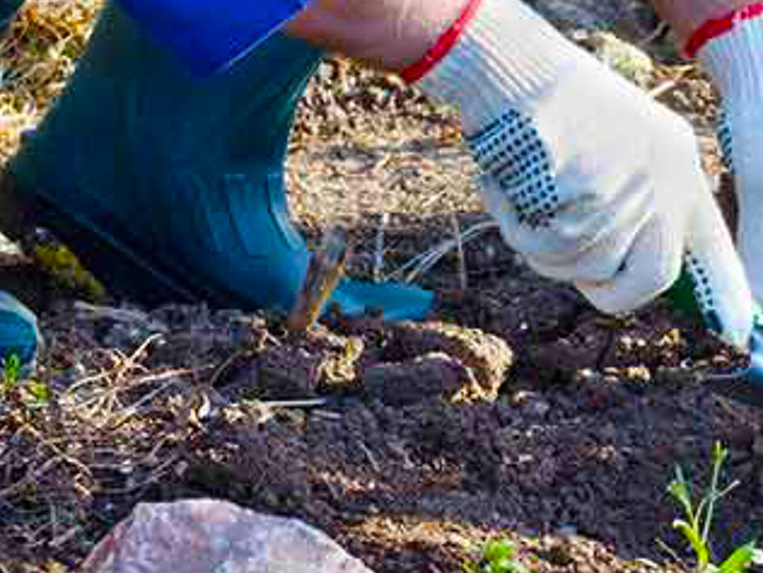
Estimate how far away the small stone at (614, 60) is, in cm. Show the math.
Opposite edges: (572, 31), (654, 79)
Physical size ~ 13.8 cm
Size in pixels = sqrt((654 - 572)**2 + (79 - 31)**2) = 95 px
Focal length ~ 2510 px
Depth = focal length * physical size / size in pixels = 2510 * 13.8 / 95 = 364.6 cm
